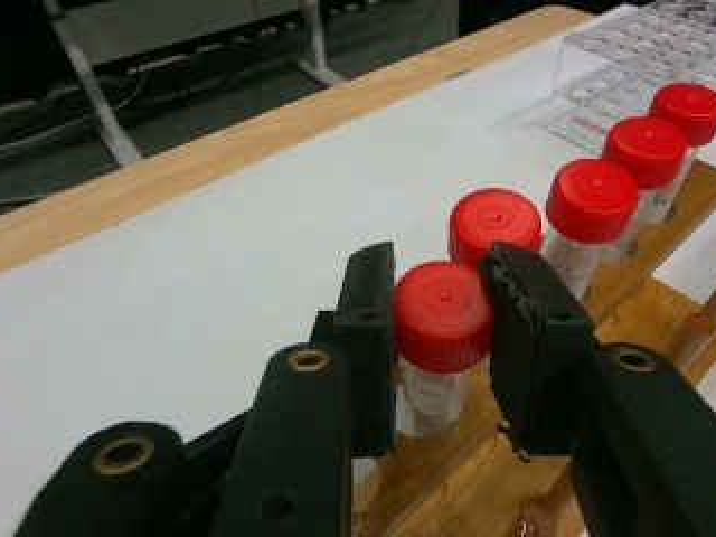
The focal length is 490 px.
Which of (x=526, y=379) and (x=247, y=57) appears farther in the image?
(x=247, y=57)

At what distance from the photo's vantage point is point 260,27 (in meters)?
2.08

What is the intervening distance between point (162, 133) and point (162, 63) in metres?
0.49

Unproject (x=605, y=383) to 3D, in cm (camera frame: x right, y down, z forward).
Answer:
(3.3, 1.6, 6.3)

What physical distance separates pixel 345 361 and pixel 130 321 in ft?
0.77

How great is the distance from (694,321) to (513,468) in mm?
85

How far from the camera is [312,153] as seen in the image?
37.3cm

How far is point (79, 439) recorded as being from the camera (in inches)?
8.87

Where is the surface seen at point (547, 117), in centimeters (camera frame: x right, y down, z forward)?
(15.6, -12.4, 38.8)

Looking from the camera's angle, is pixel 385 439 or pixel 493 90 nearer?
pixel 385 439

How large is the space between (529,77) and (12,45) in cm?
190.5

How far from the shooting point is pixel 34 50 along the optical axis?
175.0cm

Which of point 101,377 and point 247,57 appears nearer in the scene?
point 101,377

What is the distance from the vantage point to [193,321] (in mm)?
267

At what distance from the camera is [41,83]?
71.31 inches

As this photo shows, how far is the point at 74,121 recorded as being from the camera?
1.71 metres

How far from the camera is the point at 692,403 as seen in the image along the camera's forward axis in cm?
5.8

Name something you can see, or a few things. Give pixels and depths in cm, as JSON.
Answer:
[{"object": "end red-capped tube", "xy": [441, 314], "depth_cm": 8.4}]
